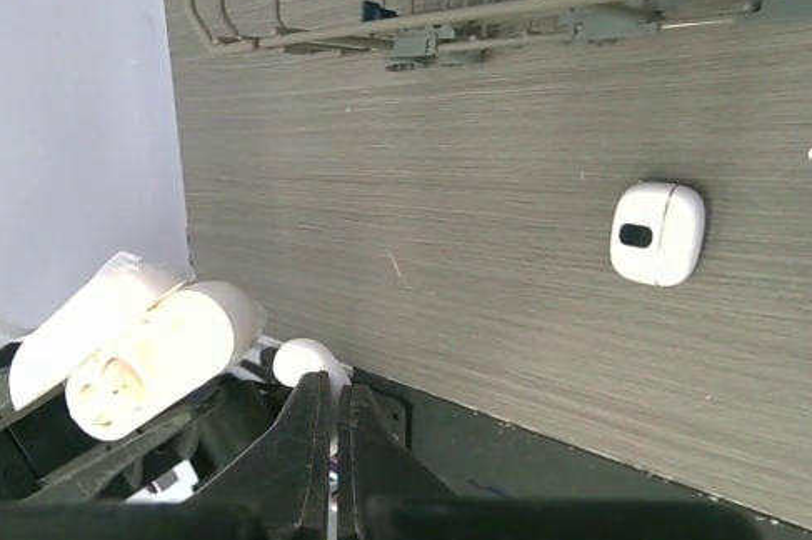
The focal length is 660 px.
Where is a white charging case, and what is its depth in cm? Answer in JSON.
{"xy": [657, 225], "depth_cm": 33.3}
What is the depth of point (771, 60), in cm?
30.0
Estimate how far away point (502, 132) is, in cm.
41.1
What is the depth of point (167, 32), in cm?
66.8
